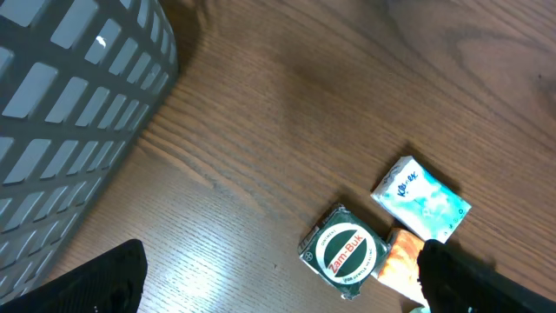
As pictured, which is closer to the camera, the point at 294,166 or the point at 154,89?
the point at 154,89

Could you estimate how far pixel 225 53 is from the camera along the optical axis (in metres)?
0.289

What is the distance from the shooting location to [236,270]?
0.930 feet

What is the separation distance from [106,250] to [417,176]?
0.312m

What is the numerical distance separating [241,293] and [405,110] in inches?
9.85

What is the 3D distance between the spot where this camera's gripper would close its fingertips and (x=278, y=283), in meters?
0.211

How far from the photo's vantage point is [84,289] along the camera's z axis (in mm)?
71

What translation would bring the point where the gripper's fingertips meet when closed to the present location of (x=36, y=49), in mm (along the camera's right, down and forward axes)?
(-97, -77, 17)

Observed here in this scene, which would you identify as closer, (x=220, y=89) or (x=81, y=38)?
(x=81, y=38)

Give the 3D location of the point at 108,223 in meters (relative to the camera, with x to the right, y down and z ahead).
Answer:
(-0.173, 0.066, 0.282)

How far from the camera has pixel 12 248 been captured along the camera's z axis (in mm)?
182

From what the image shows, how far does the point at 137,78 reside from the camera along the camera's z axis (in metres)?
0.204

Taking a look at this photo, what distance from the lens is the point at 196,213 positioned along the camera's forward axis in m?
0.284

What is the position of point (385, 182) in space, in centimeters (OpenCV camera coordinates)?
(10.3, 2.4, 27.5)

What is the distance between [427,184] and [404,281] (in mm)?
91

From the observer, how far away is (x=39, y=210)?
0.611 ft

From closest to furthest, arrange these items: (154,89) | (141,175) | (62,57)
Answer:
(62,57) → (154,89) → (141,175)

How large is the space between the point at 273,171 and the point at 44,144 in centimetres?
18.3

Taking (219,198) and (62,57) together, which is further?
(219,198)

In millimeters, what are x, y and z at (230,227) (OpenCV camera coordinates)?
(-50, 70, 284)

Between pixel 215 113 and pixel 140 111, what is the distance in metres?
0.070

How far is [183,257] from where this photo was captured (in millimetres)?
283

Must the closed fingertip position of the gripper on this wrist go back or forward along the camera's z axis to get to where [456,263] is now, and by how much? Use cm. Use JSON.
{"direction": "back", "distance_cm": 1.9}

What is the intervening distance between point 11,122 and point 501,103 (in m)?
0.392

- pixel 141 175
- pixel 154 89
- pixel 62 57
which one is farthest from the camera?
pixel 141 175

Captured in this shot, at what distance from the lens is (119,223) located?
282 mm

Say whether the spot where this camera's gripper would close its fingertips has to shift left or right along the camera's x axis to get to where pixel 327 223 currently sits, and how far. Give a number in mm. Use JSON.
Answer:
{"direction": "right", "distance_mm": 45}
